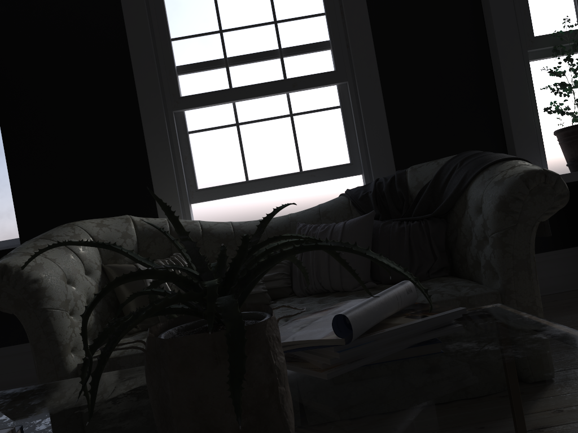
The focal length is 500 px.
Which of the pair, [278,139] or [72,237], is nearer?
[72,237]

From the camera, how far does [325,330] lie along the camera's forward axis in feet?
3.14

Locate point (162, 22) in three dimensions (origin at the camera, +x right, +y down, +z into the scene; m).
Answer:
(-0.97, -1.57, 3.83)

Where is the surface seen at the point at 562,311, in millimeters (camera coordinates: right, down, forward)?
(1832, 570, 3353)

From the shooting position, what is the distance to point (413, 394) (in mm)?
822

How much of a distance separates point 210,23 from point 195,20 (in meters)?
0.12

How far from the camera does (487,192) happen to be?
2.46m

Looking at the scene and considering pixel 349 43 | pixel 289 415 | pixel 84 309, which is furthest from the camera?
pixel 349 43

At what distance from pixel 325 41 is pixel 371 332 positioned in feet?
11.0

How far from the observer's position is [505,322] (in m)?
1.17

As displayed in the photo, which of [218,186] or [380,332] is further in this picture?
[218,186]

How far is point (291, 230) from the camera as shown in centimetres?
329

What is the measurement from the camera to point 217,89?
386cm

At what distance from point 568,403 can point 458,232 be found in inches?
85.9

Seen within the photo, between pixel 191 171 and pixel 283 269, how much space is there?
128cm

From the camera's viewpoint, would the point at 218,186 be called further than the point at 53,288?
Yes

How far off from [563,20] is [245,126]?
261cm

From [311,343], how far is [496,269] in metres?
1.71

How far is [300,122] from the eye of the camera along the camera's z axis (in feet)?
12.9

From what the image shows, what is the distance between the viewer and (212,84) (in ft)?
12.7

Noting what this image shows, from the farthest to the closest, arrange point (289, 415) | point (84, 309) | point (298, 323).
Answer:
point (84, 309), point (298, 323), point (289, 415)

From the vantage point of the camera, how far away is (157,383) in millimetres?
653

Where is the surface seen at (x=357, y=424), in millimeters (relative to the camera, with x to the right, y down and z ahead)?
(101, 294, 744)
